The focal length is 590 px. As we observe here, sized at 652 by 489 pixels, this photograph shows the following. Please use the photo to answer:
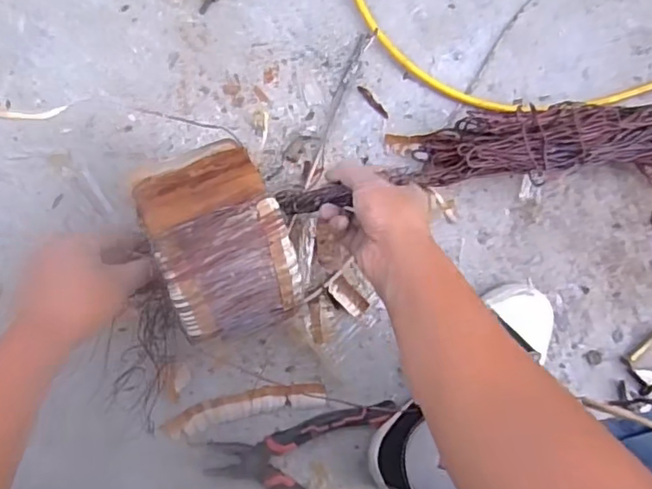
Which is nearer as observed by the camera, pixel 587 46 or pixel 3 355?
pixel 3 355

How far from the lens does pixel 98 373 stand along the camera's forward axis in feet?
1.77

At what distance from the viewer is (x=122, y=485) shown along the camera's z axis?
548mm

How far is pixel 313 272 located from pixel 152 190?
0.723 feet

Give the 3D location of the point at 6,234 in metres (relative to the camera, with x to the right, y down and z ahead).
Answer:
(-0.301, -0.009, 0.528)

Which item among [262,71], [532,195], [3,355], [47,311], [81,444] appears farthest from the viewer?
[532,195]

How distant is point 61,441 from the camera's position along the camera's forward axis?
0.53 m

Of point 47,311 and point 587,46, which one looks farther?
point 587,46

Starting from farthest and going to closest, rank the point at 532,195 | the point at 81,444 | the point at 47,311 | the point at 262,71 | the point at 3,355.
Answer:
the point at 532,195 > the point at 262,71 > the point at 81,444 > the point at 47,311 > the point at 3,355

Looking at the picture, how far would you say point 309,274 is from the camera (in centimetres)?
60.3

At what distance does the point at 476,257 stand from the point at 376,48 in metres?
0.25

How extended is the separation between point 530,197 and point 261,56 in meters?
0.34

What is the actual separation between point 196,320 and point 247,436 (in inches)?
7.88

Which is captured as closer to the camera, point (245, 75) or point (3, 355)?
point (3, 355)

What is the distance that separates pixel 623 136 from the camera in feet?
2.07

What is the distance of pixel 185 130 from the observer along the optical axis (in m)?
0.57

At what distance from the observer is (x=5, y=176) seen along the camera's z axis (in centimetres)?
52.7

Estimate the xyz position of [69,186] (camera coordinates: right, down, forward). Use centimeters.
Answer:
(-24.6, -5.6, 54.0)

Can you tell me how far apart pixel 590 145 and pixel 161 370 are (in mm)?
483

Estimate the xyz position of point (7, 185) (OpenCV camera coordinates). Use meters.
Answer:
(-0.301, -0.056, 0.527)

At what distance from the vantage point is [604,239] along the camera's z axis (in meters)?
0.69

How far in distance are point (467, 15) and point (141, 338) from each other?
0.49m

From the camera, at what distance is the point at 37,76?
0.54 m
